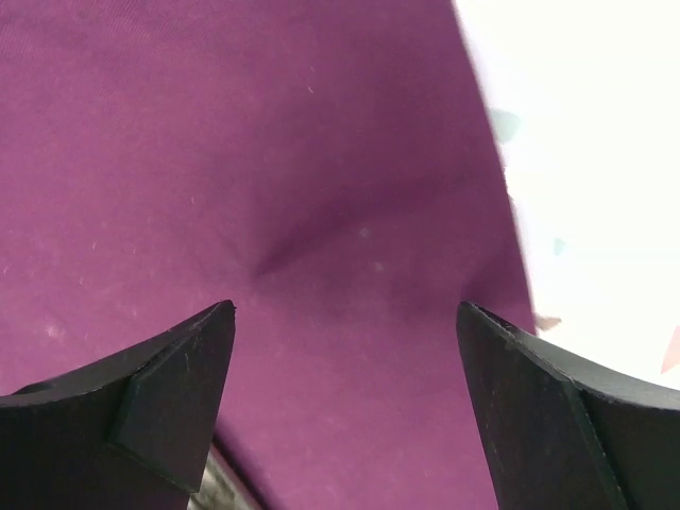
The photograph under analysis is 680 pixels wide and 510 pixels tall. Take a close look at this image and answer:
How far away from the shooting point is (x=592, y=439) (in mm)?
67

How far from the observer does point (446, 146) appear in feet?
0.429

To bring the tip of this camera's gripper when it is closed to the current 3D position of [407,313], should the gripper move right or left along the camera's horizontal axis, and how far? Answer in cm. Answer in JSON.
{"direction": "right", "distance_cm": 2.4}

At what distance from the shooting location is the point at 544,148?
12.8 cm

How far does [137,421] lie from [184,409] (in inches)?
0.92

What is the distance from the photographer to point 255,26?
120mm

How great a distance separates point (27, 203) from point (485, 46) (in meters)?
0.170

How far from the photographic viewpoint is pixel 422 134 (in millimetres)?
130

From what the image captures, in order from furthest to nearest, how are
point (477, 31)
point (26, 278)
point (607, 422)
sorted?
point (26, 278)
point (477, 31)
point (607, 422)

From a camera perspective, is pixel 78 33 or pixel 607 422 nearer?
pixel 607 422

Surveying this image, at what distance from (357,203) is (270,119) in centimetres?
3.9

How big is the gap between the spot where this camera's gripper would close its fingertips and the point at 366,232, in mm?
29

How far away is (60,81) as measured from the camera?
134mm

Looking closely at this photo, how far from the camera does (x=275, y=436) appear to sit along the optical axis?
8.16 inches

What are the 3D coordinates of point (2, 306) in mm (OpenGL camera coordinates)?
(-154, -20, -184)

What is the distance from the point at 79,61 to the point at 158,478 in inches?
4.93

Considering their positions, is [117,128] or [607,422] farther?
[117,128]

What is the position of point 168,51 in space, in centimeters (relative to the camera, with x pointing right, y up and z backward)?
(-5.5, 6.4, -12.6)

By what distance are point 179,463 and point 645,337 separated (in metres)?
0.166

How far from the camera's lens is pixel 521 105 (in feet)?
0.403

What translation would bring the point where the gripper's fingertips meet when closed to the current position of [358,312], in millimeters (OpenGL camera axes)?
(5, -2, -16)

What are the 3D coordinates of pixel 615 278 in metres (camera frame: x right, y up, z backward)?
(0.095, -0.006, -0.147)

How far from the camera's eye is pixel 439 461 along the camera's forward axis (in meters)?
0.204

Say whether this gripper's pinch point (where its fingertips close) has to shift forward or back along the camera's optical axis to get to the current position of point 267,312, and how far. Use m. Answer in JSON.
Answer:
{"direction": "forward", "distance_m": 0.021}

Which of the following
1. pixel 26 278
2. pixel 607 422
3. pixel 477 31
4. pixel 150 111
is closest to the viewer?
pixel 607 422

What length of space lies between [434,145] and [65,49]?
0.390 ft
